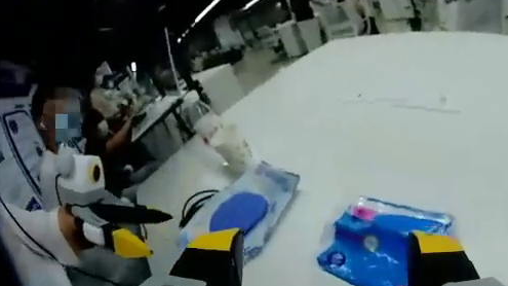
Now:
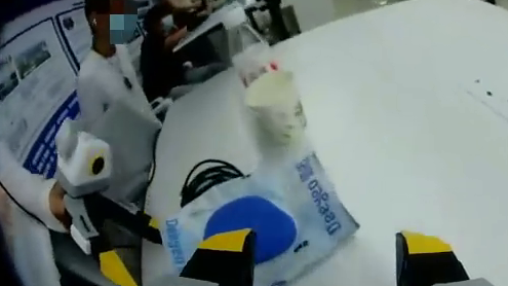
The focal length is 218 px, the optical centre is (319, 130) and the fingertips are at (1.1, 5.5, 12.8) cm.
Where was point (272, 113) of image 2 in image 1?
[231, 147]
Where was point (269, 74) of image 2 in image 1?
[220, 130]
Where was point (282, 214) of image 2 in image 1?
[258, 194]
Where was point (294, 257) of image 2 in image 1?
[269, 217]
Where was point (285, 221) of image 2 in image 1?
[261, 197]
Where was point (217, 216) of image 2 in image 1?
[215, 216]
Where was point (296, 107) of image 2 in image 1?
[243, 142]
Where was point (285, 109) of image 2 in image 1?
[238, 143]
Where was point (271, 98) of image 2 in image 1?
[228, 138]
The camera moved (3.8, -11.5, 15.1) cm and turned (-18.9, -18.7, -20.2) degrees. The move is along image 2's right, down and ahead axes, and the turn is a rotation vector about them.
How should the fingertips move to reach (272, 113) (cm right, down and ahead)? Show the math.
Same point in image 1: (231, 147)
Lens distortion: small
With the camera's turn undone = (231, 147) rotated by (18.9, 18.7, 20.2) degrees = (316, 57)
Shift in y = 57 − 113 = -56 px
Pixels from centre = 57 − 130 = -73 px
Depth = (focal length × move down − pixels from centre × move ahead) ÷ shift = (218 × (-11.5) − (-73) × 15.1) ÷ (-56) = (-2507 − (-1102.3)) ÷ (-56) = -1404.7 ÷ (-56) = 25.1 cm
Right of the camera ≈ -5.6 cm
Down from the camera ≈ -1.9 cm
Offset = (right, down, depth) − fingertips = (-5.6, -1.9, 25.1) − (1.1, 5.5, 12.8) = (-6.7, -7.4, 12.3) cm
If I closed now, would that point be between the fingertips? no
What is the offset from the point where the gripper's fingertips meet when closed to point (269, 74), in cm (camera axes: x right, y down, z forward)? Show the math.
Same point in image 1: (220, 130)
Lens distortion: too large to triangulate
Depth ≈ 28.3 cm
Right of the camera ≈ -6.8 cm
Down from the camera ≈ -7.5 cm
Offset = (right, down, depth) − fingertips = (-6.8, -7.5, 28.3) − (1.1, 5.5, 12.8) = (-7.9, -13.0, 15.5) cm
If I closed now, would that point be between the fingertips? no
